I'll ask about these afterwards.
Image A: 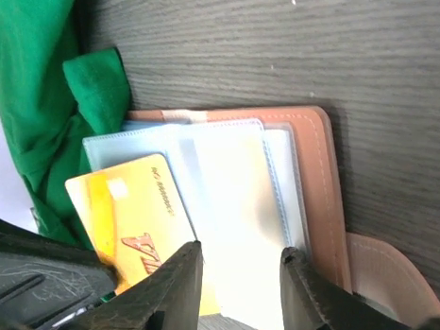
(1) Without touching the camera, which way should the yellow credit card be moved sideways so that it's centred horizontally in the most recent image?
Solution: Right.
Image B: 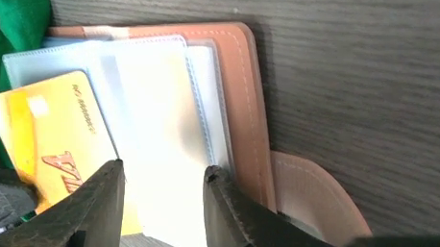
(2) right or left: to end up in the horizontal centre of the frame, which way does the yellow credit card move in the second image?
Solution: Right.
